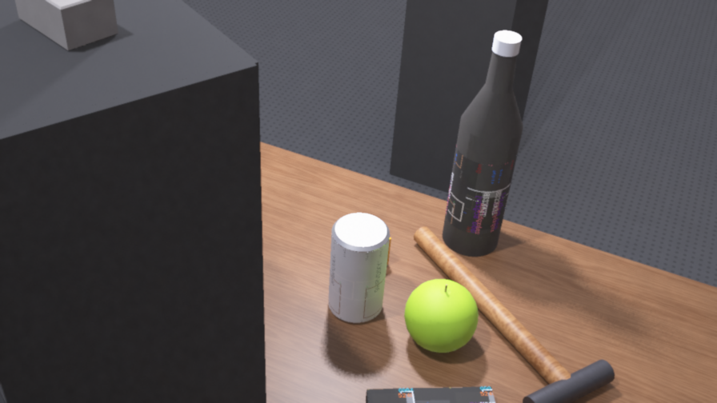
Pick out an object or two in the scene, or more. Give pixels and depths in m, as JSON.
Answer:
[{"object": "hammer", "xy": [518, 333], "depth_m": 0.921}, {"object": "bottle", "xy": [485, 157], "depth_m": 0.958}, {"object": "can", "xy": [358, 267], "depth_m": 0.891}]

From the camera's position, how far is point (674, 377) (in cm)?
91.4

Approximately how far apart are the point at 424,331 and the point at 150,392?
13.87 inches

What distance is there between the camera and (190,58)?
1.685 feet

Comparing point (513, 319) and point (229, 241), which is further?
point (513, 319)

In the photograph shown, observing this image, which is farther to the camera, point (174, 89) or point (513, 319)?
point (513, 319)

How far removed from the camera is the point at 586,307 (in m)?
0.995

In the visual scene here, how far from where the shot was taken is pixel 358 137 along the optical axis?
282.2cm

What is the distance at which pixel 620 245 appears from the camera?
2442 mm

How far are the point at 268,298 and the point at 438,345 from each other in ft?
0.727

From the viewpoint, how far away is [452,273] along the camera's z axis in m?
1.002

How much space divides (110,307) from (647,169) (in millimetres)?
2520

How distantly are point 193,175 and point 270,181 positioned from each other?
0.633 metres

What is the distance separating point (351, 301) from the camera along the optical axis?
924 mm

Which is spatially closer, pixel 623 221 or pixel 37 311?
pixel 37 311

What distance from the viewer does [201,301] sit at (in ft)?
1.965

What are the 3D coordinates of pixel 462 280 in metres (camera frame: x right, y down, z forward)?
(0.129, 0.098, 0.990)

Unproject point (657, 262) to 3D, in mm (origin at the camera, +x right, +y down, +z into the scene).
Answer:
(894, 183, 2388)
